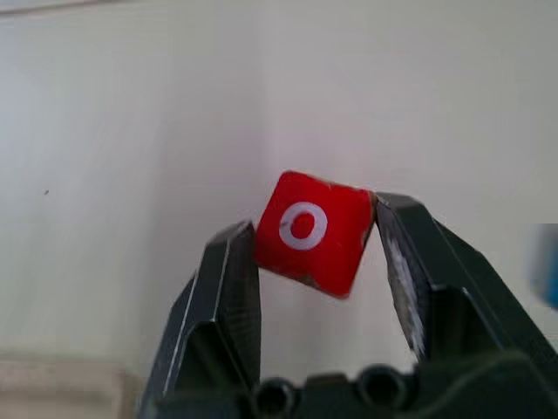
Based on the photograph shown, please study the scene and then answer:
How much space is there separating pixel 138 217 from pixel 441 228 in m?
0.110

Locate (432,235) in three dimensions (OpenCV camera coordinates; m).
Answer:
(0.032, 0.005, 0.070)

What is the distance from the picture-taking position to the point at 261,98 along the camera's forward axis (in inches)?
5.86

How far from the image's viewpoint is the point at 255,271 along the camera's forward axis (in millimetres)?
101

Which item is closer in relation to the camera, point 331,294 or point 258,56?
point 331,294

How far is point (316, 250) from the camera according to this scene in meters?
0.097

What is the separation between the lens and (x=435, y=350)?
0.066m

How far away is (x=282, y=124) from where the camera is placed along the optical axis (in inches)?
5.57

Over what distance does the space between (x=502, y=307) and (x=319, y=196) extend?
2.14 inches

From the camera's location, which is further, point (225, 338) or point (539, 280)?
point (539, 280)

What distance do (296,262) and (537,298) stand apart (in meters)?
0.081

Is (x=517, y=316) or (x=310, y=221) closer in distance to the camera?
(x=517, y=316)

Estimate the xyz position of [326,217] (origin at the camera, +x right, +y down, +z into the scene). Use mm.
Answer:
(15, 2, 99)

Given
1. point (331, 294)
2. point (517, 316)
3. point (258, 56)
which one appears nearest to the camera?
point (517, 316)

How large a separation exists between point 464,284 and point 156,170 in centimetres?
12.0

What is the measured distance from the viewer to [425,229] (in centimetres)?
7.1

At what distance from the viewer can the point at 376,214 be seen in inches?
3.90

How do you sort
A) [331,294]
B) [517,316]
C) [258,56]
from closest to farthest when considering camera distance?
[517,316]
[331,294]
[258,56]

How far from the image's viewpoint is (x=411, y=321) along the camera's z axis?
0.238ft

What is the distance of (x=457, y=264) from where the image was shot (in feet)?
0.212

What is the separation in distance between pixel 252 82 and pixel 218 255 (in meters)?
0.099

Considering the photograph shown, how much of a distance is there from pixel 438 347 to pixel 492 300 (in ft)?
0.045

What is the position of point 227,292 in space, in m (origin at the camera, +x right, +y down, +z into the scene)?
(-0.010, 0.017, 0.071)
